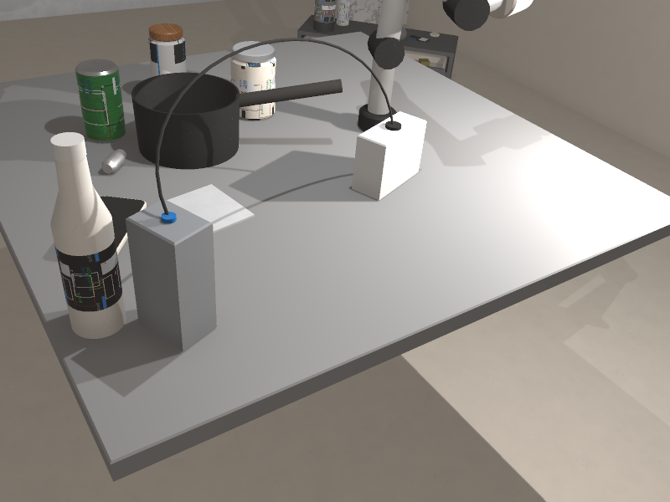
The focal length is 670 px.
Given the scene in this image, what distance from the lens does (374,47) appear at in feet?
3.731

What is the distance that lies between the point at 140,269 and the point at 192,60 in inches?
33.75

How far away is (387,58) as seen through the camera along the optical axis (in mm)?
1144

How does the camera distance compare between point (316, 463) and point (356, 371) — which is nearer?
point (356, 371)

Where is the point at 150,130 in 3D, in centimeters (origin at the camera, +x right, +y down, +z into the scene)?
(-28.6, -18.7, 104.3)

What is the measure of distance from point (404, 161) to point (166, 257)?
49.0 centimetres

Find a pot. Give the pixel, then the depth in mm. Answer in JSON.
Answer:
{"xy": [202, 130], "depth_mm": 1038}

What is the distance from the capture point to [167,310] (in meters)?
0.723

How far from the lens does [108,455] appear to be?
62.9 centimetres

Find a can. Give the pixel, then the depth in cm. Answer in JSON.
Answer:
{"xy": [100, 100], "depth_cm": 107.6}

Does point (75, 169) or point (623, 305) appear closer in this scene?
point (75, 169)

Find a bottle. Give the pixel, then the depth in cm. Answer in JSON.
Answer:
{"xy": [85, 244], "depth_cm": 67.8}

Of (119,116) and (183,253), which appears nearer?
(183,253)

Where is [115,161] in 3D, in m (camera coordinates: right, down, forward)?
(-0.336, -0.137, 1.034)

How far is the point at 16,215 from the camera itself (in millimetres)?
934

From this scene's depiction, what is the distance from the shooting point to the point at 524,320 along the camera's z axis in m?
2.044

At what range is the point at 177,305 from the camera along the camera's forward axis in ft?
2.315

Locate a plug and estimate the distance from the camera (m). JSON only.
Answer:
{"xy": [114, 161], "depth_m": 1.031}

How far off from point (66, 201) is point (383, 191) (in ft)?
1.664

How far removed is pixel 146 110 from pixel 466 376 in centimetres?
117.5

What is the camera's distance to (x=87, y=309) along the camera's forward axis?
725 millimetres
